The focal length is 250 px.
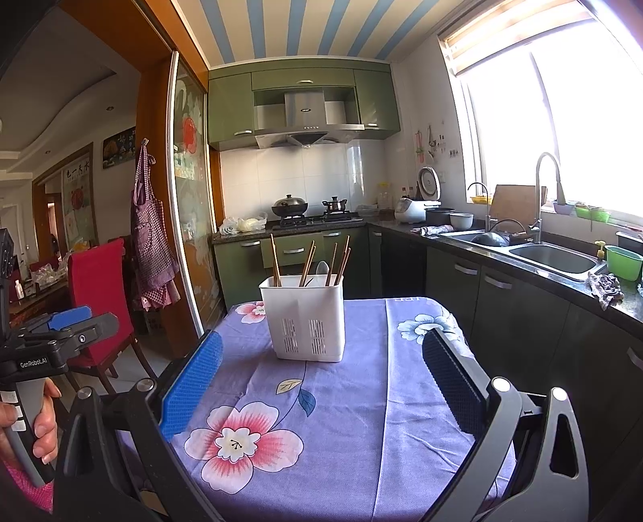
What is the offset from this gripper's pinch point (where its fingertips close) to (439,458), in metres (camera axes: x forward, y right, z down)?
(0.077, 0.145, 0.201)

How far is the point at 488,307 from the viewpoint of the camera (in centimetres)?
73.1

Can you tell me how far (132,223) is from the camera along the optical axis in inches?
45.61

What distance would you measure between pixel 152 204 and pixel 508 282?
172.4 centimetres

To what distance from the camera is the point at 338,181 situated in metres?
2.421

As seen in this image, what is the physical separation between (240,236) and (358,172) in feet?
4.533

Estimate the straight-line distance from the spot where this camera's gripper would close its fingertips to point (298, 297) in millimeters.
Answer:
285

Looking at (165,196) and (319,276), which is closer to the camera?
(319,276)

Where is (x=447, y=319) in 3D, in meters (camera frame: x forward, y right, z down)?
(0.527, 0.305, 0.131)

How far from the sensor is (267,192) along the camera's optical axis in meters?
2.328

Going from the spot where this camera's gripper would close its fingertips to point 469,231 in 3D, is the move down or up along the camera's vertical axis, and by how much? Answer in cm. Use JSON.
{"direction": "up", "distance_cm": 22.7}

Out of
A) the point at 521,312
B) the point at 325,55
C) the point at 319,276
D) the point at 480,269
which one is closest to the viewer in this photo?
the point at 319,276

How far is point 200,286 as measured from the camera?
5.083ft

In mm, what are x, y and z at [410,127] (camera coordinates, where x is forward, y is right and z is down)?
(1912, 831, -1262)

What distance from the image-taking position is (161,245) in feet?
4.016

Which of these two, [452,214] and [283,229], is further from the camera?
[283,229]

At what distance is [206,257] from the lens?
175.3cm

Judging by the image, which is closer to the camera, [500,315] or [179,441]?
[179,441]

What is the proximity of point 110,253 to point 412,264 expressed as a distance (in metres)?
1.650

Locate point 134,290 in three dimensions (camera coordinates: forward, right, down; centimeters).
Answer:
(186.3, -174.8, 24.5)

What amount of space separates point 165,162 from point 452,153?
6.307ft

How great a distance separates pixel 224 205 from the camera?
2289 millimetres

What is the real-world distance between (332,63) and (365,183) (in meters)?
1.303

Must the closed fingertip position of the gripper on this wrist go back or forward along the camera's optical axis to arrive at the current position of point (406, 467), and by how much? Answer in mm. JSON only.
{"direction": "forward", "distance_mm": 78}

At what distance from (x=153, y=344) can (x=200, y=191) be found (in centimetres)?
139.3

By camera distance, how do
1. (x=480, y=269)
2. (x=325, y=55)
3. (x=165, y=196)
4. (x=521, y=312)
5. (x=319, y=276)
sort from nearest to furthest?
(x=319, y=276) < (x=521, y=312) < (x=480, y=269) < (x=165, y=196) < (x=325, y=55)

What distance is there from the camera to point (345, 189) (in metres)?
2.450
